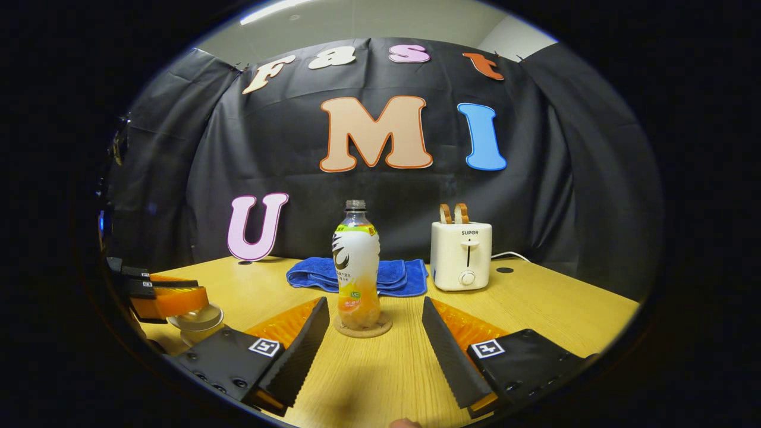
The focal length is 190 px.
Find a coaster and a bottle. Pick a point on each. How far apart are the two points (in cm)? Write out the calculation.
Coaster: pixel (379, 329), depth ≈ 24.9 cm
Bottle: pixel (355, 236), depth ≈ 22.6 cm
Gap in the image plane ≈ 17.2 cm
Depth gap = 24.9 - 22.6 = 2.3 cm
Distance = √(gap in the image plane² + depth gap²) = √(17.2² + 2.3²) = 17.4 cm
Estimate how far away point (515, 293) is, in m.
0.311
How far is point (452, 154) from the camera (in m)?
0.570
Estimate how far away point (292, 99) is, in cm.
59.6
